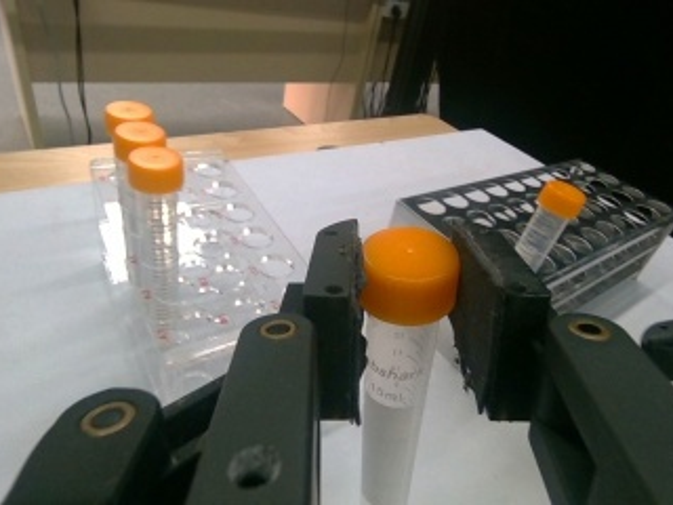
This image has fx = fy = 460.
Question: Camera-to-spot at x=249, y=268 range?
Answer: Roughly 0.22 metres from the viewpoint.

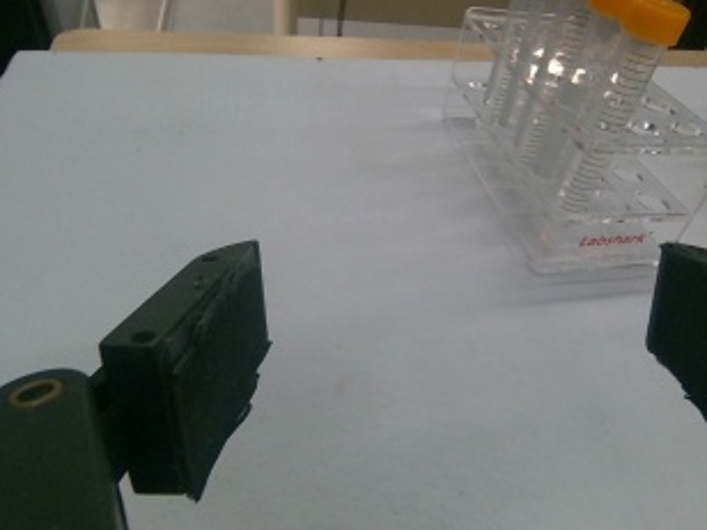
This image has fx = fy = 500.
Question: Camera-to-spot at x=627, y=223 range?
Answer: Roughly 0.22 metres from the viewpoint.

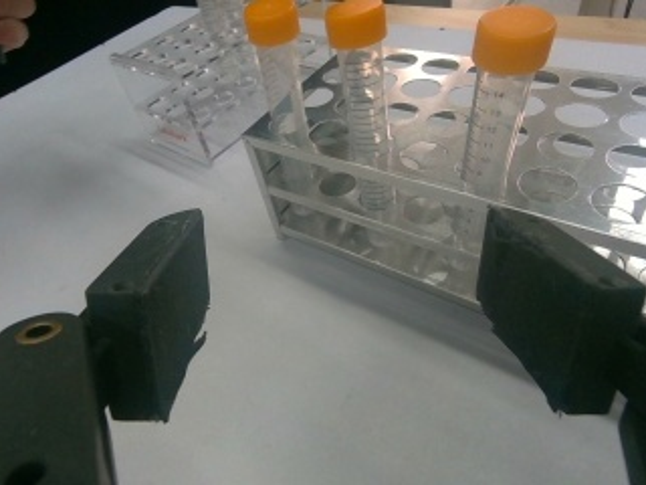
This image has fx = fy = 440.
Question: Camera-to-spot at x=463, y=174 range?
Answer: Roughly 0.16 metres from the viewpoint.

